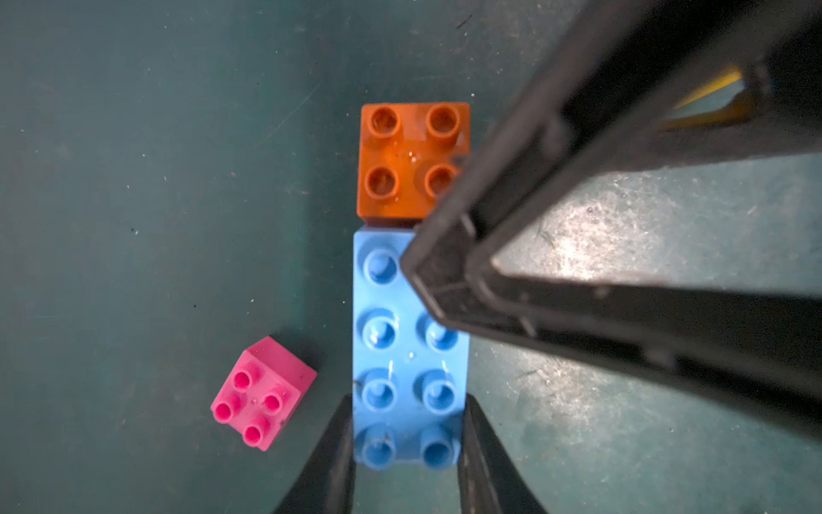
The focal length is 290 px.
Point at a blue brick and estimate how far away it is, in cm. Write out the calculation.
Position in the image: (409, 356)
Edge pixels: (353, 348), (469, 348)
Span in pixels = 469 − 353 = 116 px
True span ≈ 3.3 cm
Depth = focal length × true span / span in pixels = 290 × 3.3 / 116 = 8.2 cm
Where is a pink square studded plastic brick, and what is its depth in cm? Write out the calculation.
Position in the image: (269, 381)
Edge pixels: (230, 373), (292, 412)
Span in pixels = √((292 − 230)² + (412 − 373)²) = 73 px
True span ≈ 3.1 cm
Depth = focal length × true span / span in pixels = 290 × 3.1 / 73 = 12.3 cm
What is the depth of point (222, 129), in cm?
13.9
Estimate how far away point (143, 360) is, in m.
0.147
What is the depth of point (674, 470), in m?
0.131
